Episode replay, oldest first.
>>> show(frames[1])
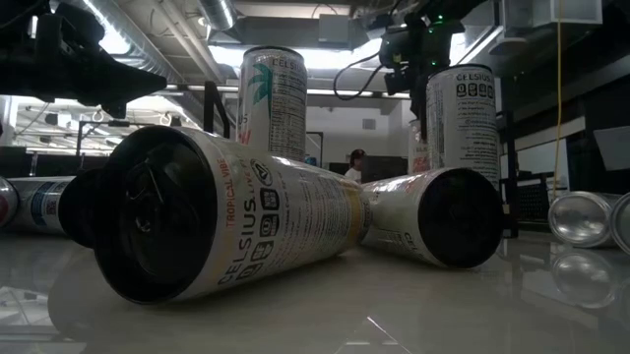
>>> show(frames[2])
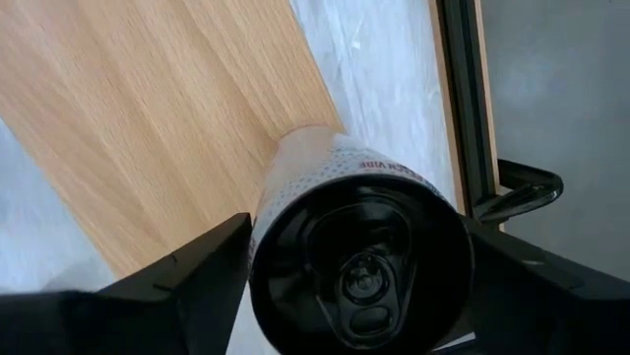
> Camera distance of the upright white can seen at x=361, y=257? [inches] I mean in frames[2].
3.0 inches.
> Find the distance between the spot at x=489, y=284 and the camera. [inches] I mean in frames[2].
3.1 inches.
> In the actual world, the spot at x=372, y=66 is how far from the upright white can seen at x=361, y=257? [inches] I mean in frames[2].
8.5 inches.
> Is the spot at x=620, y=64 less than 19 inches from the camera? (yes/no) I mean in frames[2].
No.
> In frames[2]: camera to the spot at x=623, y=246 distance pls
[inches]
52.4 inches.
